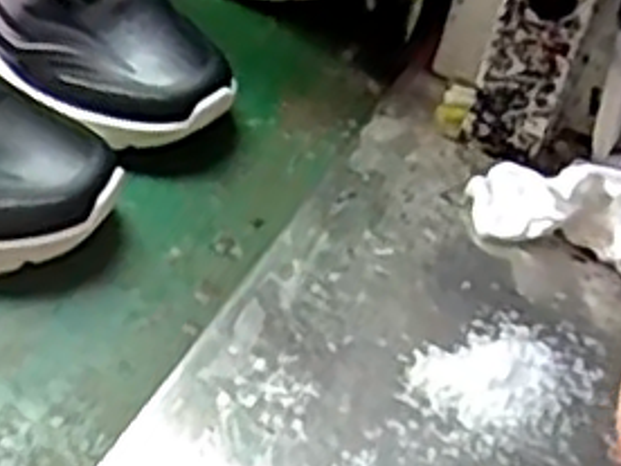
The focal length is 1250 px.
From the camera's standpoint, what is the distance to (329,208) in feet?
1.890

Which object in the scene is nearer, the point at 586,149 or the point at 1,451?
the point at 1,451

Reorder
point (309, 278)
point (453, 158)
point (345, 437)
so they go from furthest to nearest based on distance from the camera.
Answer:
point (453, 158) > point (309, 278) > point (345, 437)

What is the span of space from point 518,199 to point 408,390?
0.120 metres

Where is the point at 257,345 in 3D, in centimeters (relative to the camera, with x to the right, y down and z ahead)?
(-2.2, 4.6, 51.6)

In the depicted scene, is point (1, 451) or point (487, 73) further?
point (487, 73)

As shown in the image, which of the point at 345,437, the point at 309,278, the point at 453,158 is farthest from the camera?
the point at 453,158

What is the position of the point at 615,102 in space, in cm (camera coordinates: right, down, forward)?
(14.3, -6.2, 59.7)

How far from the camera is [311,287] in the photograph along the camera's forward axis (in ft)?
1.784

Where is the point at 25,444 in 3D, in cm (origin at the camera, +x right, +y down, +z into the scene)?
(-11.3, 8.4, 49.9)

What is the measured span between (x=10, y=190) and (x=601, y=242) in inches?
10.41

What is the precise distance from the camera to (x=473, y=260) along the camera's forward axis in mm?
569

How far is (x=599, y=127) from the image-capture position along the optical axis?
613mm

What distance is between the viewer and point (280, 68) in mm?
687

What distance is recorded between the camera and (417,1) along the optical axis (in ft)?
2.089

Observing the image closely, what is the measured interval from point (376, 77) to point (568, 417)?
237 mm

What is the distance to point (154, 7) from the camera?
0.614 metres

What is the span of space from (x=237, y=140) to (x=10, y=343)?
0.539 ft

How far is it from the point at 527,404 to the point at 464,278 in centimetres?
7.0

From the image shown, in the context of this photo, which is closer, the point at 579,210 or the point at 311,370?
the point at 311,370

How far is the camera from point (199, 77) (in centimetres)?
60.2

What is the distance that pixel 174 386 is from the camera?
19.29 inches

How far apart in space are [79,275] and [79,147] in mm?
58
